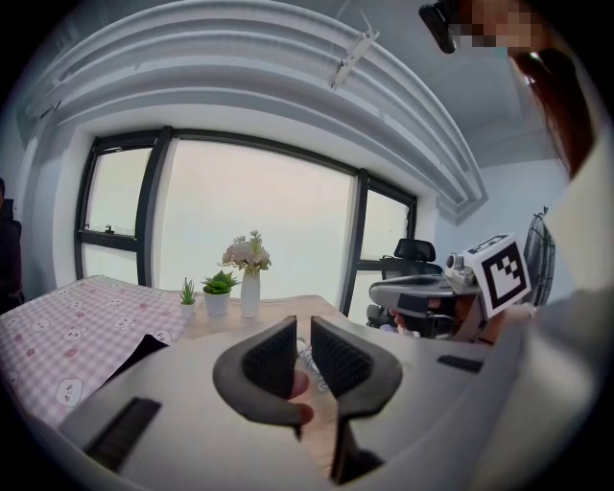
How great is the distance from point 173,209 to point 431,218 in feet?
8.30

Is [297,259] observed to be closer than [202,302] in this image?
No

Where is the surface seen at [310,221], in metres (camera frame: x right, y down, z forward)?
(0.032, -0.208, 1.200)

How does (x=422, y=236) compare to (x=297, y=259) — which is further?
(x=422, y=236)

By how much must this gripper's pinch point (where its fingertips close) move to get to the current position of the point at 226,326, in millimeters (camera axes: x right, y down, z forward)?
(-283, 227, 316)

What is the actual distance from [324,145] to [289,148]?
11.01 inches

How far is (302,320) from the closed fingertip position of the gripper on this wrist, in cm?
50.9

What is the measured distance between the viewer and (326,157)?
3.722ft

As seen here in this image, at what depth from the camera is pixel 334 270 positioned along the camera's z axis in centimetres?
131.5

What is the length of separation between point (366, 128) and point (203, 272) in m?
1.70

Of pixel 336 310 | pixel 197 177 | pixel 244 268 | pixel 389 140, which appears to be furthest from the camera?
pixel 389 140

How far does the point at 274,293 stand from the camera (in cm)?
114.3

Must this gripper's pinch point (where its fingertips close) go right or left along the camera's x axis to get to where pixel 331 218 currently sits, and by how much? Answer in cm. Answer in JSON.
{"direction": "right", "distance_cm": 21.4}

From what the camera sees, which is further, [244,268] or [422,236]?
[422,236]

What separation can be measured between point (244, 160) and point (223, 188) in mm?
270

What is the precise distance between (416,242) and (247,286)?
129.5 centimetres

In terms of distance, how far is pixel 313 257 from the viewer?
4.043ft

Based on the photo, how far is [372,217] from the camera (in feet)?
4.55

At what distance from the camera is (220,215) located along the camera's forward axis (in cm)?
95.5

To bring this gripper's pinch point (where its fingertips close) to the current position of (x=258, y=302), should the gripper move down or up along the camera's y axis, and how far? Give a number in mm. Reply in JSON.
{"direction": "down", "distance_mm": 167}

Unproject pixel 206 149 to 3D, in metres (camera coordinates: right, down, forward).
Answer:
(-0.762, -0.742, 0.855)

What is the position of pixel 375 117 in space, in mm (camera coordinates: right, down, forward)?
(518, -965, 812)

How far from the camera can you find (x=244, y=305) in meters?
0.50

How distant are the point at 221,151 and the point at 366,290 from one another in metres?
1.83

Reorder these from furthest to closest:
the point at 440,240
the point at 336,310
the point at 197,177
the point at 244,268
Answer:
the point at 440,240
the point at 197,177
the point at 336,310
the point at 244,268

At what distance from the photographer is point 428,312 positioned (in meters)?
0.12

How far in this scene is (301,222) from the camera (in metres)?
1.18
